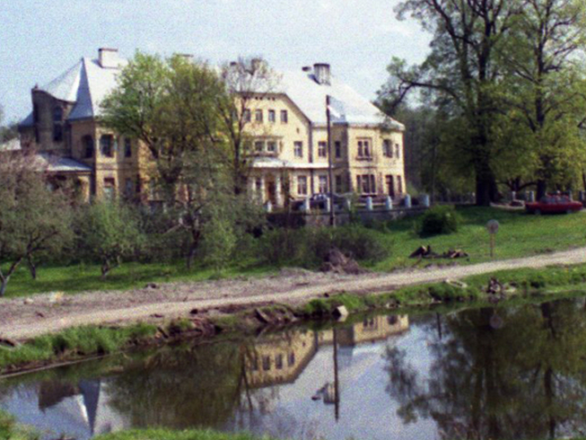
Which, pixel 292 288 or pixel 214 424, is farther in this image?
pixel 292 288

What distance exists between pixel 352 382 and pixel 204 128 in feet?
119

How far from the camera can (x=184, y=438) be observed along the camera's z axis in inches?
527

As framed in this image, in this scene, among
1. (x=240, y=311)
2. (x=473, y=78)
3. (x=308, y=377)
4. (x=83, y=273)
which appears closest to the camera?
(x=308, y=377)

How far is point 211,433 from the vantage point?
14.1 metres

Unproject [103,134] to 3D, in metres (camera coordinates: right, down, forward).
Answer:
(-13.97, -6.32, 63.06)

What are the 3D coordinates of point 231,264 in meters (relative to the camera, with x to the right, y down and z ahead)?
(-3.10, 2.22, 43.05)

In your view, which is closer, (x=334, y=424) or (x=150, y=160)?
(x=334, y=424)

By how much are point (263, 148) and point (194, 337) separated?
39.2 metres

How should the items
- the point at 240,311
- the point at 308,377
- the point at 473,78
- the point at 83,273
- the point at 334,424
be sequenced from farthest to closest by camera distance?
the point at 473,78, the point at 83,273, the point at 240,311, the point at 308,377, the point at 334,424

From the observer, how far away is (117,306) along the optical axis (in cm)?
3025

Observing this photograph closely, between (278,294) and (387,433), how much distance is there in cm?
1712

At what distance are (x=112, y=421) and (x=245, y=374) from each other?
18.0ft

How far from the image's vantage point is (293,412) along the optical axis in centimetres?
1804

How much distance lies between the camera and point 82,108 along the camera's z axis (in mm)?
63972

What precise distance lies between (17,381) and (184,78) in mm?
36708

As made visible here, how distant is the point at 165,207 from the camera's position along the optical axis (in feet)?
143

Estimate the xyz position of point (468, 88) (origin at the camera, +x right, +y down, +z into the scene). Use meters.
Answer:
(11.84, -8.88, 59.37)

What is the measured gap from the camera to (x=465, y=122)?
58.8 meters

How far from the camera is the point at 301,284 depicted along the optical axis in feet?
120

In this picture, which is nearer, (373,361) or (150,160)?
(373,361)

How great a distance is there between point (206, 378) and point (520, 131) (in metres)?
38.8

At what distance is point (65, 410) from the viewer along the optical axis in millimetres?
18423
